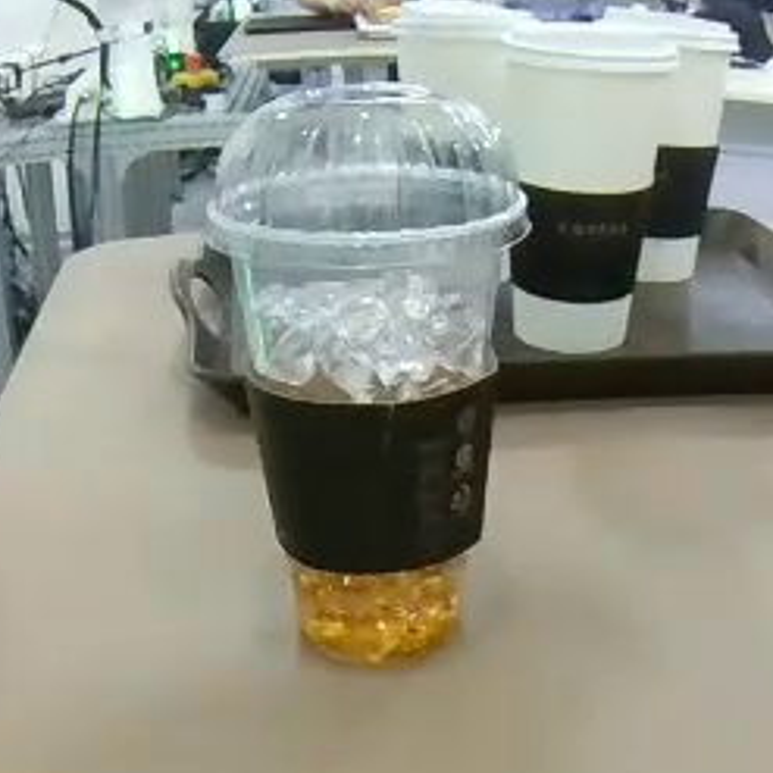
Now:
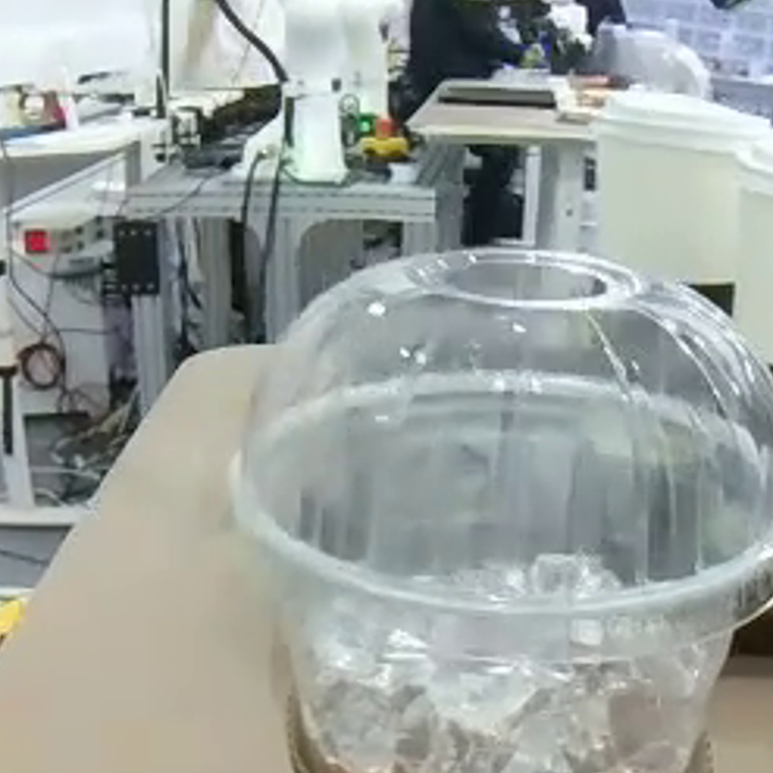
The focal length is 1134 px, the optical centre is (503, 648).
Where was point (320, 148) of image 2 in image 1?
[137, 87]
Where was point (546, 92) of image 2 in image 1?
[344, 15]
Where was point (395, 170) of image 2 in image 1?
[209, 101]
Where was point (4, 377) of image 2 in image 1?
out of view
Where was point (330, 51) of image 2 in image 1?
out of view
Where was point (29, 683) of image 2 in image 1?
[6, 473]
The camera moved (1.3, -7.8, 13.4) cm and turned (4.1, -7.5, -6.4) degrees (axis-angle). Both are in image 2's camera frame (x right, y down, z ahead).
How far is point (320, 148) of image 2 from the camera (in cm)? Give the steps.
In image 1: (137, 87)
Lens distortion: too large to triangulate
Depth by eye ~ 200.5 cm
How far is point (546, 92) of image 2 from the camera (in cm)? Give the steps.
In image 1: (344, 15)
Lens distortion: too large to triangulate
Depth by eye ~ 220.5 cm
